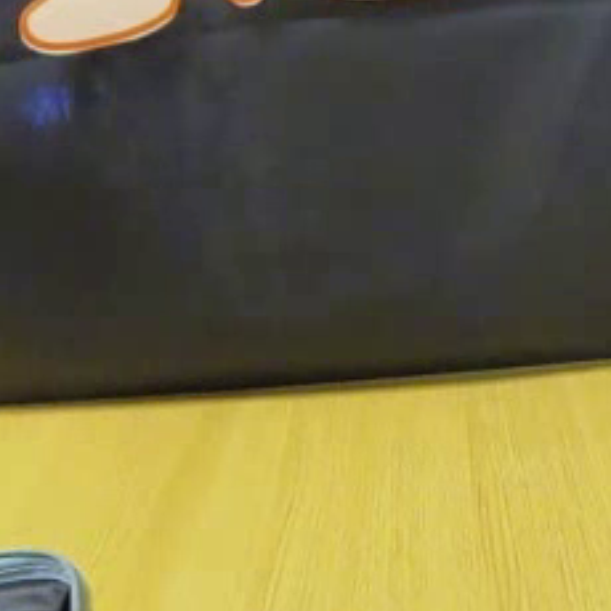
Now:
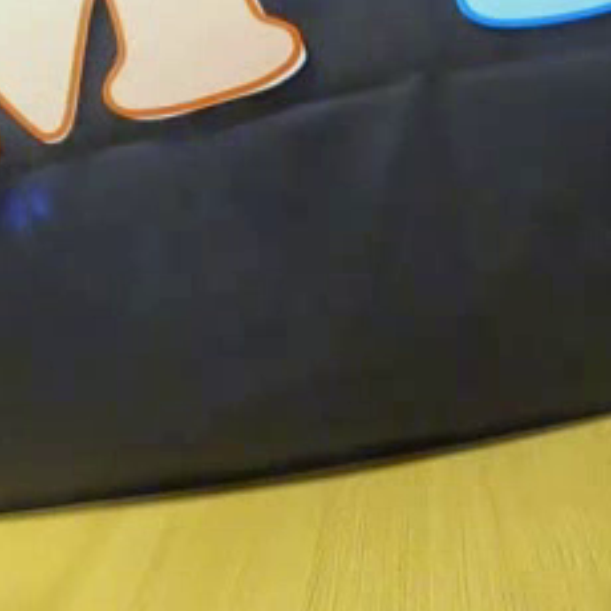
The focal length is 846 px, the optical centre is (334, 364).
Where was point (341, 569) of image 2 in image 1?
[504, 474]
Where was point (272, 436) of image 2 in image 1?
[413, 339]
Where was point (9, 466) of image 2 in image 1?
[117, 350]
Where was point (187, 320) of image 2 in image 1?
[352, 208]
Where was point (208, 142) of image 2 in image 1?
[401, 30]
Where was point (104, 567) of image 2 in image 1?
[234, 461]
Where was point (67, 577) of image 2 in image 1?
[192, 471]
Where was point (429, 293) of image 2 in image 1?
[597, 210]
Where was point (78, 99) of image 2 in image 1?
out of view
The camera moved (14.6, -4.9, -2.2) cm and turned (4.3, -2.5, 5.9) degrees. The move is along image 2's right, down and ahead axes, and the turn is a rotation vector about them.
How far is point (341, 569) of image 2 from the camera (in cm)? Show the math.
Match in image 1: (504, 474)
Lens distortion: too large to triangulate
Depth by eye ≈ 57.8 cm
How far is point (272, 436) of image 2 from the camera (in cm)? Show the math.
Match in image 1: (413, 339)
Lens distortion: too large to triangulate
Depth by eye ≈ 71.0 cm
